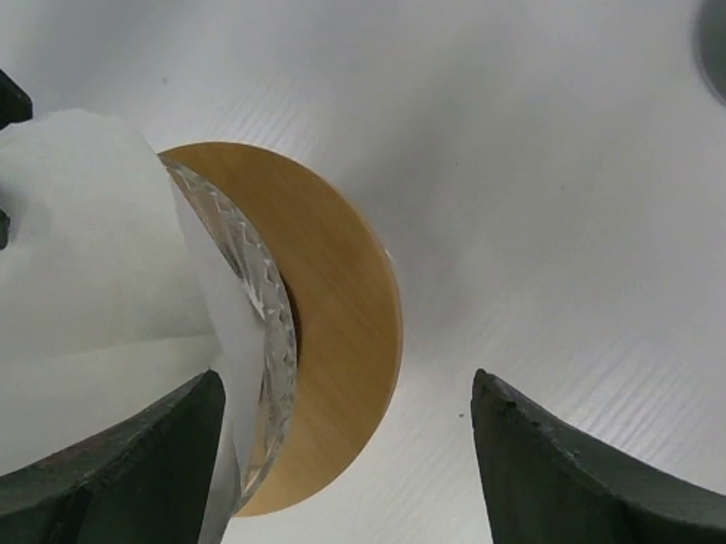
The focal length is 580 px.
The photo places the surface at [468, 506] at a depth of 12.0 inches.
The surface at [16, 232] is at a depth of 5.6 inches.
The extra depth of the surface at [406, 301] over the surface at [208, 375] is 7.0 inches.
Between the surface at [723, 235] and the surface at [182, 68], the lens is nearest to the surface at [723, 235].
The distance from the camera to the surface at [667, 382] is 11.1 inches.
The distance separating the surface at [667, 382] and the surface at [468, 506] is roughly 4.7 inches.
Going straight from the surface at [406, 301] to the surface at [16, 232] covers 8.0 inches.
